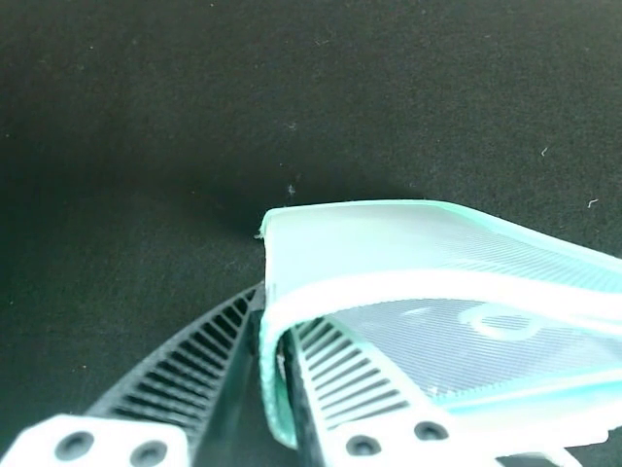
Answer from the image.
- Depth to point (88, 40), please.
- About 24.5cm.
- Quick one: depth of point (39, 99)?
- About 24.6cm.
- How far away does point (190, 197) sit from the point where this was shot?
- About 24.9cm.
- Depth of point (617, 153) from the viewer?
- About 24.8cm.
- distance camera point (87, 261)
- About 24.9cm.
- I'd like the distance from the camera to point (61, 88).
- About 24.6cm.
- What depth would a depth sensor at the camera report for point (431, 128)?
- About 25.0cm.
